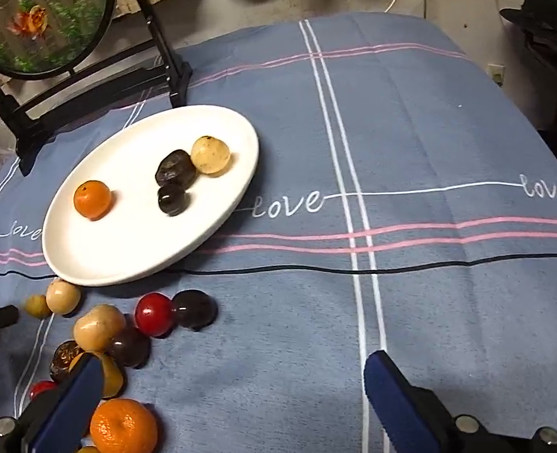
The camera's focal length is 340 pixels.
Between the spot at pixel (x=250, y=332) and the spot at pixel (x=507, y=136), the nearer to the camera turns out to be the spot at pixel (x=250, y=332).
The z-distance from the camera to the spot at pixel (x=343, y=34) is 485 millimeters.
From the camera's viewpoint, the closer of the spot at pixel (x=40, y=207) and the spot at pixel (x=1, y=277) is the spot at pixel (x=1, y=277).
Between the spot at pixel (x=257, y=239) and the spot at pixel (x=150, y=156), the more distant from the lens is the spot at pixel (x=150, y=156).
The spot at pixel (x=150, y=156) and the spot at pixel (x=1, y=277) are 260 millimeters apart.
